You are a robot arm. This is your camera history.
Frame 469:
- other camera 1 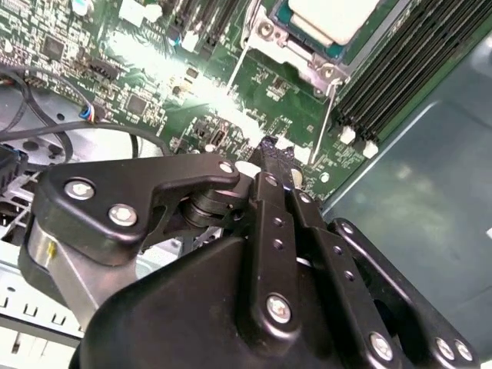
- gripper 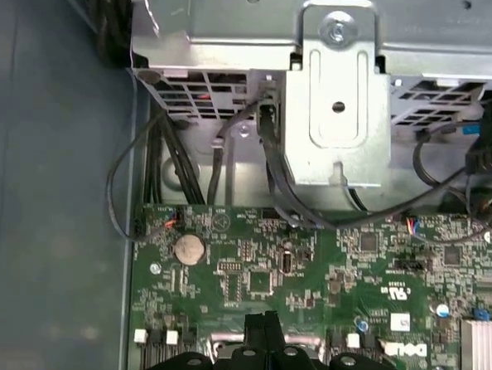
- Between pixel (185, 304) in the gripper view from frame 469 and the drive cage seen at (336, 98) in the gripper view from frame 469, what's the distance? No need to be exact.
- about 163 mm
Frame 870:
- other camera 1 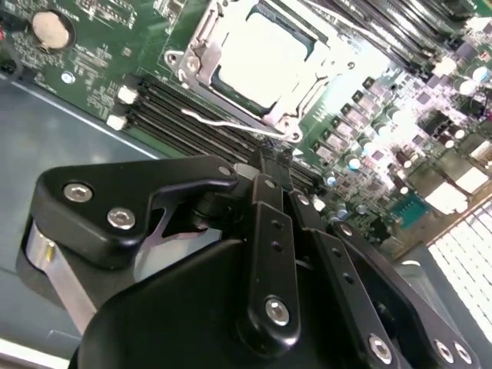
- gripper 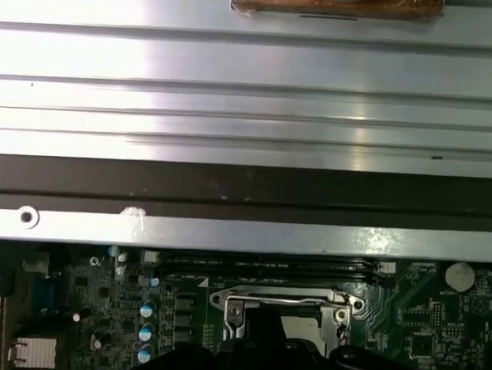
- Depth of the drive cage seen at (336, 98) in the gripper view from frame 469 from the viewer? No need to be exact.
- about 150 mm
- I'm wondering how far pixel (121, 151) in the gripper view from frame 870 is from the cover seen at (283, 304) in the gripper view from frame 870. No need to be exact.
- about 163 mm
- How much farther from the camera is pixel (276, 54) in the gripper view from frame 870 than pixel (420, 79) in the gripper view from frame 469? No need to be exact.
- 93 mm
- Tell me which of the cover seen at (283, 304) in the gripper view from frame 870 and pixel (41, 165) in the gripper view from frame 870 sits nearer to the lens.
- pixel (41, 165) in the gripper view from frame 870
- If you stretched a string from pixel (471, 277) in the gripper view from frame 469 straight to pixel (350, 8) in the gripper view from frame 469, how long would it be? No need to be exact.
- about 193 mm
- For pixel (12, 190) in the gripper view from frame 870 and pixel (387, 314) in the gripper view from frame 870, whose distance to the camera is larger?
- pixel (387, 314) in the gripper view from frame 870
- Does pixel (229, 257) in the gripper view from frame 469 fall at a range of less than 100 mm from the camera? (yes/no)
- no
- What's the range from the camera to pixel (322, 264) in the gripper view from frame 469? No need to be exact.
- about 224 mm
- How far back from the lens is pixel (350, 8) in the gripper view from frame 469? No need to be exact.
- about 154 mm
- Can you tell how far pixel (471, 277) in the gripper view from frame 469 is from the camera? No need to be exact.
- about 223 mm
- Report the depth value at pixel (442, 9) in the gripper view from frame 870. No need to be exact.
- about 247 mm
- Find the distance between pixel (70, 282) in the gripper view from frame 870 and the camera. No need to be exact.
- about 214 mm
